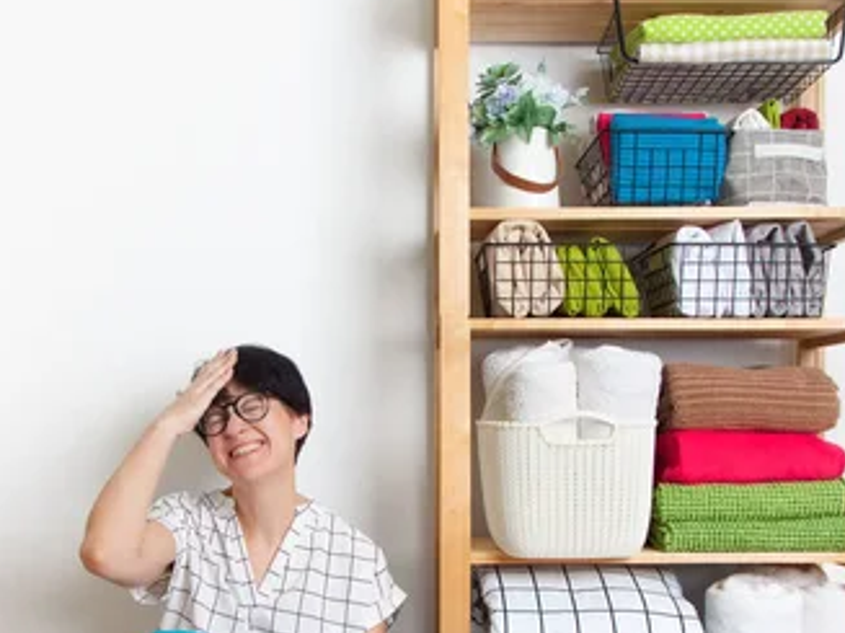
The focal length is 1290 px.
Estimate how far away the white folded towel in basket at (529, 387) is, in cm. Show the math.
Opposite edges: (481, 381), (577, 381)
True span: about 15.3 cm
Apparent span = 577 - 481 = 96 px
Distance from the camera = focal length * true span / apparent span = 1290 * 15.3 / 96 = 205.6 cm
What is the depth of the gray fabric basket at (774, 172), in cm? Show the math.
Opposite edges: (726, 167), (827, 167)
True span: about 16.9 cm
Apparent span = 827 - 726 = 101 px
Distance from the camera = focal length * true span / apparent span = 1290 * 16.9 / 101 = 215.9 cm
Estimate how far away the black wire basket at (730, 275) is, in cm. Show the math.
Opposite edges: (631, 269), (827, 269)
True span: about 32.3 cm
Apparent span = 827 - 631 = 196 px
Distance from the camera = focal length * true span / apparent span = 1290 * 32.3 / 196 = 212.6 cm
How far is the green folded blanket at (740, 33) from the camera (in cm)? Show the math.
Opposite edges: (628, 34), (829, 21)
True span: about 32.6 cm
Apparent span = sqrt((829 - 628)^2 + (34 - 21)^2) = 201 px
Distance from the camera = focal length * true span / apparent span = 1290 * 32.6 / 201 = 209.2 cm
